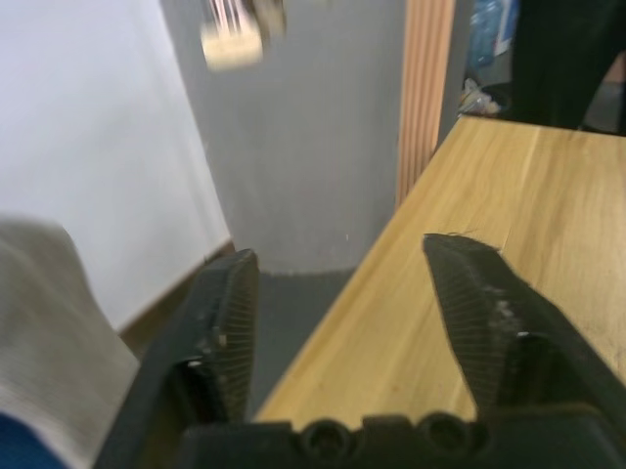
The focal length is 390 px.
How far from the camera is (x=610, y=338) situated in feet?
0.93

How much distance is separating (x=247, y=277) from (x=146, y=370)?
1.19 inches

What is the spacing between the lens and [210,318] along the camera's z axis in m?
0.07

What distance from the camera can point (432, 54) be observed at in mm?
479

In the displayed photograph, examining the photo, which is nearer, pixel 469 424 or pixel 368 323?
pixel 469 424

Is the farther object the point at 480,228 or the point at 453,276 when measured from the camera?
the point at 480,228

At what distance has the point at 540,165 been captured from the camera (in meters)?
0.49

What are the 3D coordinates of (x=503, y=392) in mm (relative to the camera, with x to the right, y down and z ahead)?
(33, 28, 68)

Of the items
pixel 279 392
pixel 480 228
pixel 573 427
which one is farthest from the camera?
pixel 480 228

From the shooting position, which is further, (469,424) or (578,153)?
(578,153)

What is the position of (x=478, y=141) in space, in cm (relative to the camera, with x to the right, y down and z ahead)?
(23.6, -13.3, 57.2)

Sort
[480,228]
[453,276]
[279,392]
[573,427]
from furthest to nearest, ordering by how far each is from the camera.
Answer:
[480,228] > [279,392] > [453,276] > [573,427]

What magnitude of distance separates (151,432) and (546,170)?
1.759ft

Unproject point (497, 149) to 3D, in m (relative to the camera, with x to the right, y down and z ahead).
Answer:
(0.252, -0.116, 0.547)

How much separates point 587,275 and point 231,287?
359 millimetres

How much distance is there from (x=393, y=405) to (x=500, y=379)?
211 mm

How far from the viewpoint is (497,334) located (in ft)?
0.22

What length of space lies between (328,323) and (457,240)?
250 millimetres

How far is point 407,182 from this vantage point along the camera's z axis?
2.089 ft

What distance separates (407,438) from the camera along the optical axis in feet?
0.18

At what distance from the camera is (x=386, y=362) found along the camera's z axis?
289 millimetres

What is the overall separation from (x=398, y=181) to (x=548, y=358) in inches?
23.99

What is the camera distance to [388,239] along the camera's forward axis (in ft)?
1.36
